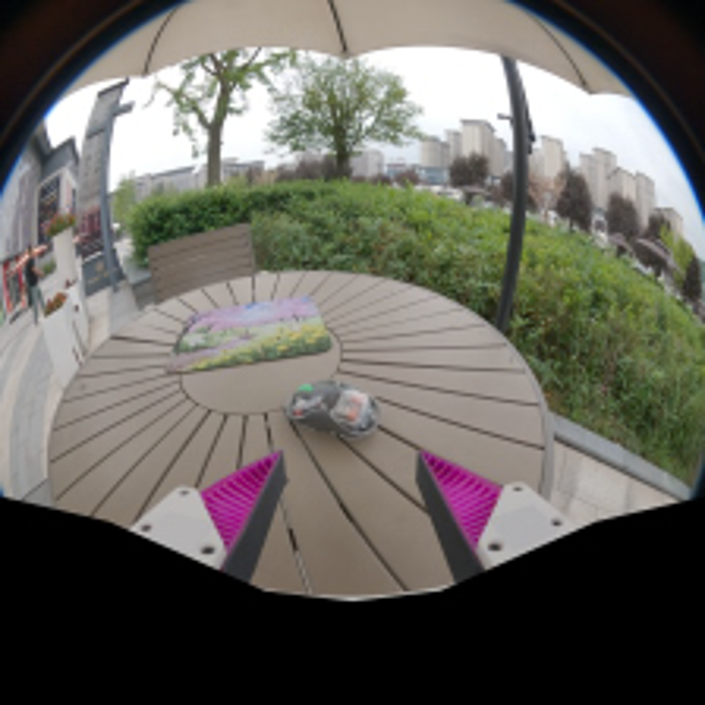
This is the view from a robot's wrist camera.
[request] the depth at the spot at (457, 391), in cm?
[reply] Its depth is about 34 cm.
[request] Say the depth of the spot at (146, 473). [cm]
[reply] Maybe 21 cm.
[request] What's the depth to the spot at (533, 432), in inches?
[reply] Approximately 11 in.
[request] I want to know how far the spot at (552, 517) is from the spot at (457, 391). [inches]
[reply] Roughly 11 in in a straight line.
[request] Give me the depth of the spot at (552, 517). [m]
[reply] The spot at (552, 517) sits about 0.07 m away.
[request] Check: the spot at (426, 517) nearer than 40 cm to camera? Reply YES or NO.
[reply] YES
